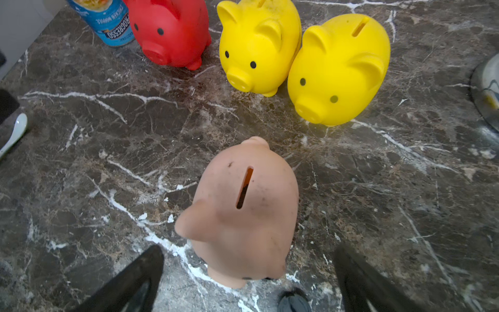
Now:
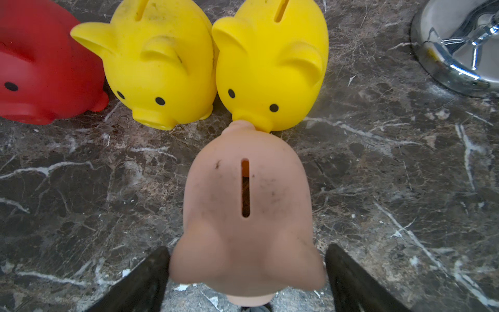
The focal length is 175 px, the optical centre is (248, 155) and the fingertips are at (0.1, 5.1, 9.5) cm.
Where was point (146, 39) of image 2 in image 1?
[262, 19]
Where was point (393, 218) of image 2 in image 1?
[413, 224]
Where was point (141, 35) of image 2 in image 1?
[259, 16]
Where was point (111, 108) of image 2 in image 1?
[201, 70]
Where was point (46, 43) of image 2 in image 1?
[188, 11]
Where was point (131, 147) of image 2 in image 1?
[208, 101]
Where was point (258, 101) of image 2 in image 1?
[322, 91]
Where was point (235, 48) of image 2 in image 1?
[317, 48]
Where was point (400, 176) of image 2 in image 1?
[429, 192]
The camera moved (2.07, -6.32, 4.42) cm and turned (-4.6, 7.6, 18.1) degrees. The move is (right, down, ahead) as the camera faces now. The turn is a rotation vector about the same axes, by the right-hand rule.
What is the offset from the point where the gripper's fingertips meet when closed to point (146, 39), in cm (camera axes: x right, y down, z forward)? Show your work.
Match in image 1: (262, 19)
Lens distortion: small, but non-square pixels can throw off triangulation
Estimated depth ≈ 12.8 cm
Right of the camera ≈ -7.5 cm
Down from the camera ≈ -8.0 cm
From the fingertips = (right, down, depth) − fingertips = (-7.5, -8.0, 12.8) − (0.1, 5.1, 9.5) = (-7.6, -13.1, 3.3) cm
Is that point where the fingertips would close? no
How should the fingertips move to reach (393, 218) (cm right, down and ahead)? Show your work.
Match in image 1: (413, 224)
Lens distortion: small
Corrected for the turn = (413, 224) rotated by (4.6, -7.6, -18.1) degrees = (381, 158)
Parallax in y = 158 − 218 = -60 px
Pixels from centre = 158 − 155 = 3 px
Depth = (focal length × move down − pixels from centre × move ahead) ÷ parallax = (175 × (-6.32) − 3 × 4.42) ÷ (-60) = (-1106 − 13.26) ÷ (-60) = -1119.26 ÷ (-60) = 18.7 cm
Right of the camera ≈ 15.6 cm
Down from the camera ≈ 6.3 cm
From the fingertips = (right, down, depth) − fingertips = (15.6, 6.3, 18.7) − (0.1, 5.1, 9.5) = (15.5, 1.2, 9.2) cm
Is that point where the fingertips would close? no
